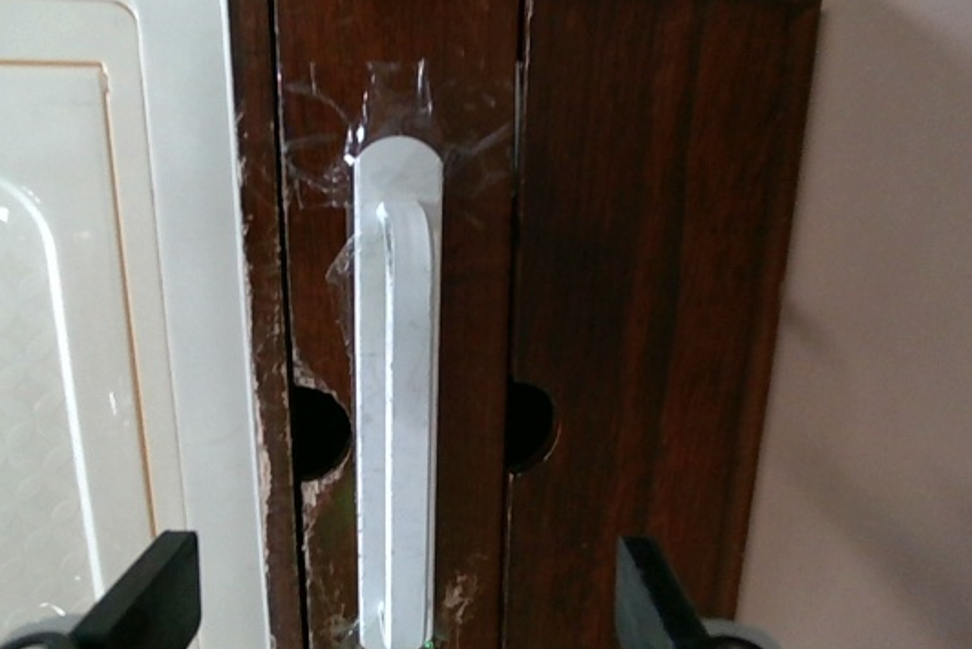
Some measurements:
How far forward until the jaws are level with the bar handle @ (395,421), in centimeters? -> roughly 6.5 centimeters
